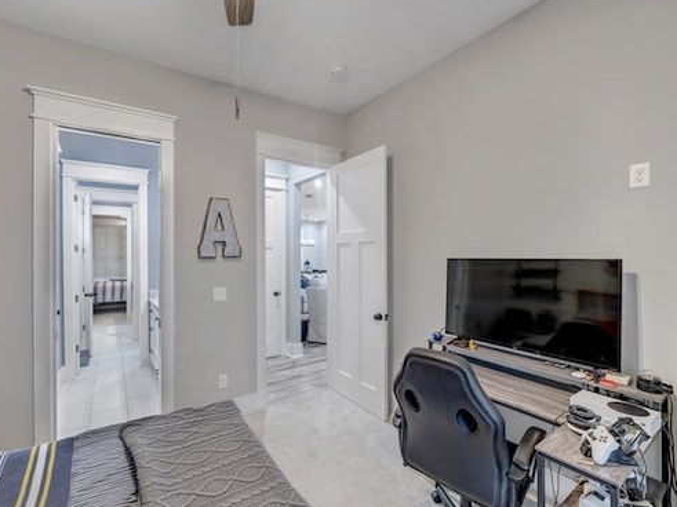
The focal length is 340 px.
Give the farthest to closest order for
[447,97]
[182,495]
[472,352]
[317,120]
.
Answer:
[317,120]
[447,97]
[472,352]
[182,495]

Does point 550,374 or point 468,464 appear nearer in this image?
point 468,464

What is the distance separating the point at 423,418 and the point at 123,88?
295cm

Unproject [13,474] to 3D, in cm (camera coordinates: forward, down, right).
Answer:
(107, 77, -114)

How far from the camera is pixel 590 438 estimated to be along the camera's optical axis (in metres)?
1.25

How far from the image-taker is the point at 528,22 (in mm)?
2206

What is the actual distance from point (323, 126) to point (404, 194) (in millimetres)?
1215

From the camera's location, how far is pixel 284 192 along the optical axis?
15.4 ft

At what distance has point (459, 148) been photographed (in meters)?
2.58

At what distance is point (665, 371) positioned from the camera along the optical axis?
1.68m

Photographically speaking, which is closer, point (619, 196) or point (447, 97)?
point (619, 196)

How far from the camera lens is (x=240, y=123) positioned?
9.78 ft

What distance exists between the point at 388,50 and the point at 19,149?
2586 millimetres

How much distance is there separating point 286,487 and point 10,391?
2140mm

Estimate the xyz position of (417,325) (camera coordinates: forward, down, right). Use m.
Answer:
(2.84, 0.60, 0.63)

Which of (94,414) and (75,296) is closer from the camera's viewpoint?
(94,414)

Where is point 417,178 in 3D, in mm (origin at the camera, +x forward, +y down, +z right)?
(2909, -619, 633)

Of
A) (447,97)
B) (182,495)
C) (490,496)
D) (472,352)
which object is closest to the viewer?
(182,495)

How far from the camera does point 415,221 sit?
2.91m

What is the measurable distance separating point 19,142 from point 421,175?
9.34 ft

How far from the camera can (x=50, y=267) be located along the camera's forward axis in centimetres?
215

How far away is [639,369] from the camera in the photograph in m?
1.75

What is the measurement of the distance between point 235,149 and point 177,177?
1.88 feet
